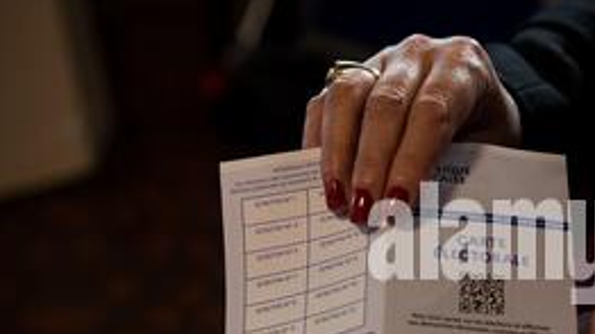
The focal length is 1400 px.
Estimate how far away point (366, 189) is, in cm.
63.6
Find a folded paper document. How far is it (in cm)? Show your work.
Location: (398, 273)
Edge pixels: (230, 282), (566, 260)
Size in pixels = √((566 − 230)² + (282 − 260)²) = 337 px
True size ≈ 15.7 cm
Distance = focal length × true size ÷ size in pixels = 1400 × 15.7 ÷ 337 = 65.2 cm
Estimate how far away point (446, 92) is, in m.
0.657
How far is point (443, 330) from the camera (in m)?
0.651
